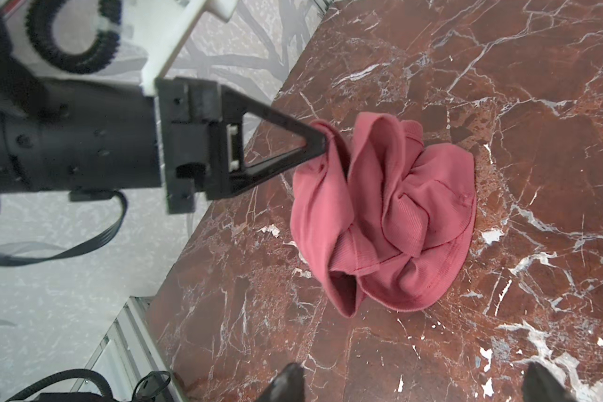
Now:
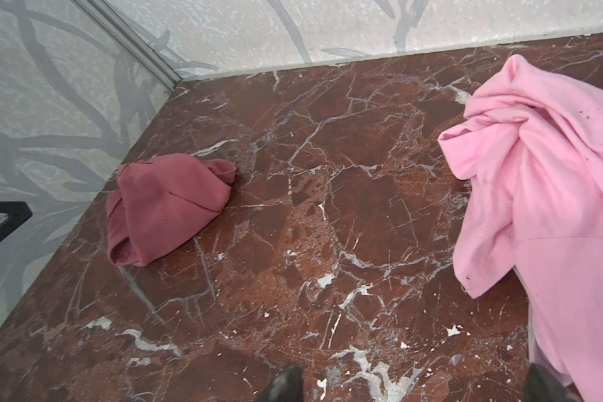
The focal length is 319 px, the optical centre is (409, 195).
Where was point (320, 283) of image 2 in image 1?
[485, 238]
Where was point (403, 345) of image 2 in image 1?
[601, 343]
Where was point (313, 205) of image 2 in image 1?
[476, 145]
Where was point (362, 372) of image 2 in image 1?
[540, 357]
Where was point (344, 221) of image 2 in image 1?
[517, 169]
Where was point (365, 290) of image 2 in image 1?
[546, 259]
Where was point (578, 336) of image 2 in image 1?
out of view
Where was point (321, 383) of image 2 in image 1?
[485, 353]
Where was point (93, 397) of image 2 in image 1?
[267, 294]
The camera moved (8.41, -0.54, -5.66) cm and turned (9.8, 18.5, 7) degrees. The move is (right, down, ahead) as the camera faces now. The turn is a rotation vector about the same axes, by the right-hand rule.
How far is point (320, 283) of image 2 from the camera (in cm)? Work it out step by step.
Match in image 1: (485, 238)
Lens distortion: small
Without the rotation = (485, 238) rotated by (-9.8, -18.5, -7) degrees = (389, 290)
Parallax in x = 389 - 320 = 69 px
Pixels from centre = 389 - 409 = -20 px
Depth = (focal length · move right - pixels from centre · move ahead) / parallax = (319 · 8.41 - (-20) · (-5.66)) / 69 = (2682.79 - 113.2) / 69 = 2569.59 / 69 = 37.2 cm
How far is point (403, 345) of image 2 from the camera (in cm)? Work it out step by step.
Match in image 1: (601, 343)
Lens distortion: small, but non-square pixels can throw off triangulation
Depth ≈ 31.1 cm
